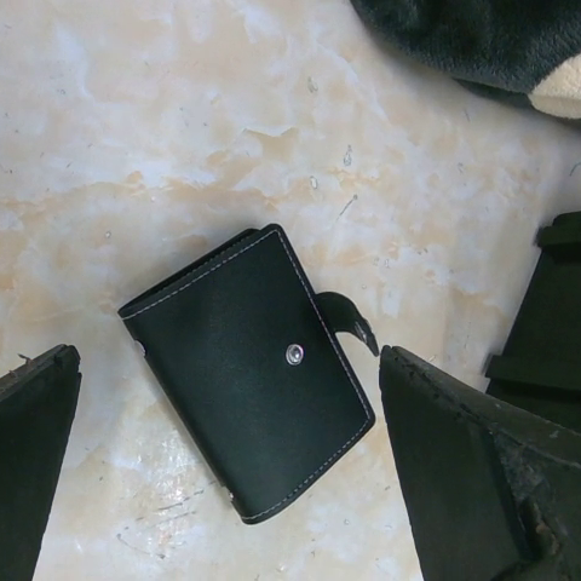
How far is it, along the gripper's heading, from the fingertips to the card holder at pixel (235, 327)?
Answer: 1.6 in.
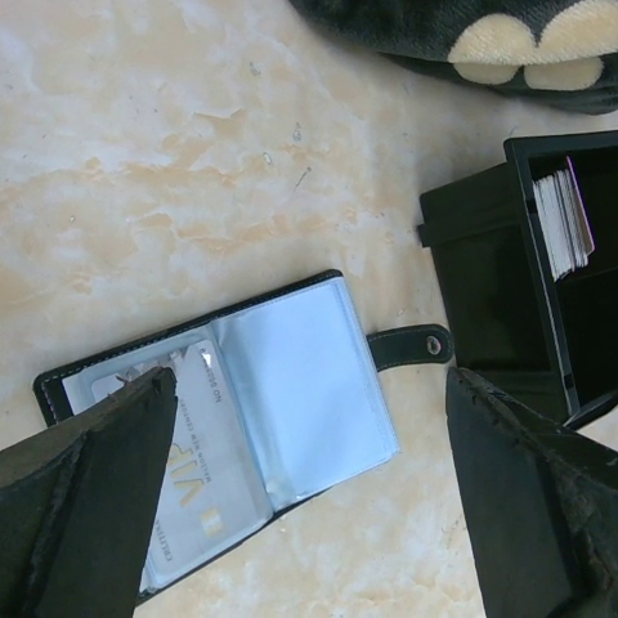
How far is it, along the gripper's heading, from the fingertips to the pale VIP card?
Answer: 0.3 in.
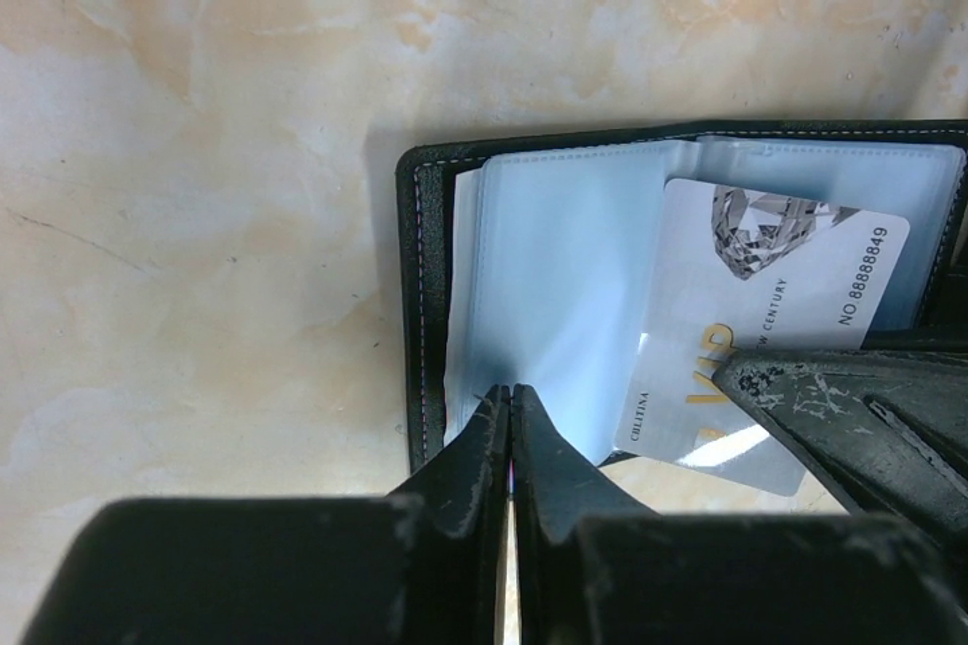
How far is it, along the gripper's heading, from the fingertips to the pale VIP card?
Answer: 0.9 in.
